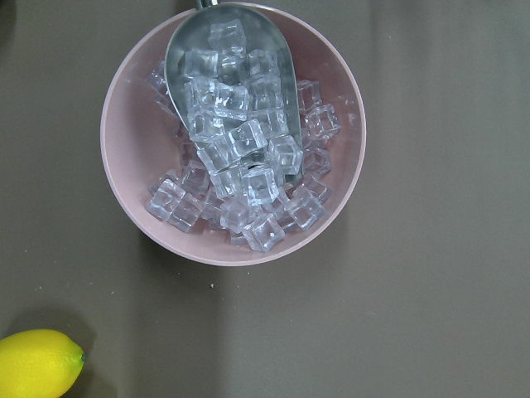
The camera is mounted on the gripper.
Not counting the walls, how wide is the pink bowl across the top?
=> 192 millimetres
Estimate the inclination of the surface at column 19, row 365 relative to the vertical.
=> 71 degrees
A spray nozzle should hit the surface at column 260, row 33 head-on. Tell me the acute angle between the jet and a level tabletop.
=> 56 degrees
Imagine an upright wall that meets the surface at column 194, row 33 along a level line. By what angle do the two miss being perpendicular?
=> 45 degrees
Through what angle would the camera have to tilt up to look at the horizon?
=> 87 degrees
